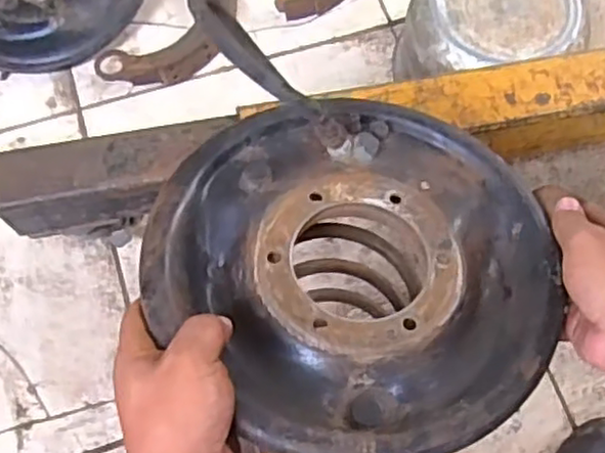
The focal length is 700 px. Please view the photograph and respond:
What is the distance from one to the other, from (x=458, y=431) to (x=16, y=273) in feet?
1.913

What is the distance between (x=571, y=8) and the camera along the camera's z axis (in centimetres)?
75.5

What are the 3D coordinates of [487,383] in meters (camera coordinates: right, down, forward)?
(0.115, 0.097, 0.416)

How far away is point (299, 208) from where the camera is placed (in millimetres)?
484

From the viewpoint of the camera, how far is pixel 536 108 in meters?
0.663

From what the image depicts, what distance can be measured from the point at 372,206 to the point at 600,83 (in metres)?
0.327

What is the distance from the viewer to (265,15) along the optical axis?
0.939 m

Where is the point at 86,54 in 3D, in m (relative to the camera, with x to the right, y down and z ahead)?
(-0.259, -0.210, 0.910)

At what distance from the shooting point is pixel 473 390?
0.416 m

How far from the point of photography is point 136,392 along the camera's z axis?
378mm

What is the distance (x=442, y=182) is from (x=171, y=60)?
18.82 inches

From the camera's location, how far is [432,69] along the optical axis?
30.12 inches

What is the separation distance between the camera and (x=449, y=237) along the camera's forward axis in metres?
0.476

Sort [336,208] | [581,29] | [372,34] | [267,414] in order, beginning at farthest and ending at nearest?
[372,34] → [581,29] → [336,208] → [267,414]

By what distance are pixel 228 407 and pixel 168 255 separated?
11.7 centimetres

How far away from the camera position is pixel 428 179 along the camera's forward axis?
504 mm

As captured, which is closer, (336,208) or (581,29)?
(336,208)

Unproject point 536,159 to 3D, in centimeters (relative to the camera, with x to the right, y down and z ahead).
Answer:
(28.7, -8.2, 82.2)

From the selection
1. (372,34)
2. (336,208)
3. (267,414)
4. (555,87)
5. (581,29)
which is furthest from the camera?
(372,34)

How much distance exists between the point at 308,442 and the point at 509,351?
5.60 inches

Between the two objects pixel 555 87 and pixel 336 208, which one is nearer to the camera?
pixel 336 208

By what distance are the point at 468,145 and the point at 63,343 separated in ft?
1.643

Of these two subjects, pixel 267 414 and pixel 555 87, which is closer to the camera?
pixel 267 414
